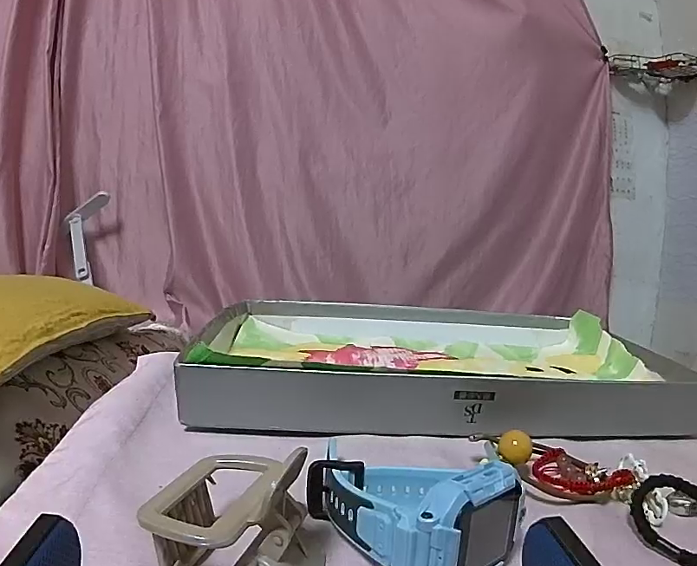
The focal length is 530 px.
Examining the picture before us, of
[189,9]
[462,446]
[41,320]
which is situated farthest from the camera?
[189,9]

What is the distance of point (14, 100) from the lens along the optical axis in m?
1.327

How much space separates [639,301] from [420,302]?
739mm

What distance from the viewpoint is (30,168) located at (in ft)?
4.557

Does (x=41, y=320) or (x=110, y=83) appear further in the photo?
(x=110, y=83)

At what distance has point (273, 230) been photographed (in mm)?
1481

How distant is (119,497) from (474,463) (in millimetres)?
177

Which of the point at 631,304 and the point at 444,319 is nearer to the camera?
the point at 444,319

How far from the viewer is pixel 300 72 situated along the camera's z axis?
1443 millimetres

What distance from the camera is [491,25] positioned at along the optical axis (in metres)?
1.378

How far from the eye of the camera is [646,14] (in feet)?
4.700

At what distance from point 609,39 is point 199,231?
1.401 meters

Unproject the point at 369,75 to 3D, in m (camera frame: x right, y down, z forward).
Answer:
(0.068, -0.594, 1.444)

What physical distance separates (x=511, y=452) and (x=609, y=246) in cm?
145.4

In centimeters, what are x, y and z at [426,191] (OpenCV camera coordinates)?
(22.0, -25.8, 147.3)

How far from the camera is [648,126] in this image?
1.482 m

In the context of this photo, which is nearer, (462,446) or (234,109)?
(462,446)

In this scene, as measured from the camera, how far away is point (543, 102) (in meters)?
1.418

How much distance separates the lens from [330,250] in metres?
1.493

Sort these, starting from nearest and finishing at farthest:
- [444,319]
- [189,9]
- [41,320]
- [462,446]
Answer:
1. [462,446]
2. [444,319]
3. [41,320]
4. [189,9]

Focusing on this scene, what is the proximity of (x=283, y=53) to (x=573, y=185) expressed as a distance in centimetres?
91.1

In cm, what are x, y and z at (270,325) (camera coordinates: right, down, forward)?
(-7.5, 4.1, 51.4)

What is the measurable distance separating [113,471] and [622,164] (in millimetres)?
1671
